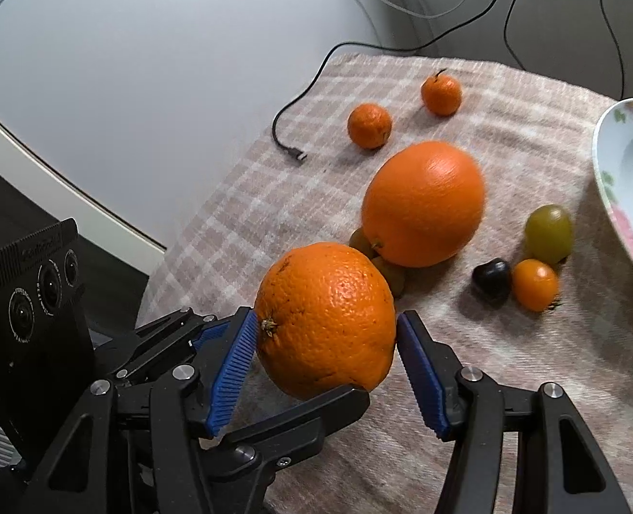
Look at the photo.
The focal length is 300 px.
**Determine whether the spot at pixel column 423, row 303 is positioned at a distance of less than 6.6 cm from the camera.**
No

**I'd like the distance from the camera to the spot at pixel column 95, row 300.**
33.1 cm

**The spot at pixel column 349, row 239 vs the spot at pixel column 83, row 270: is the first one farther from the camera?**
No

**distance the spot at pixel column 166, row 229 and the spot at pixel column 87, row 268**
12.4 cm

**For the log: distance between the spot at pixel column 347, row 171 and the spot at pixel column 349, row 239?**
7.9 cm

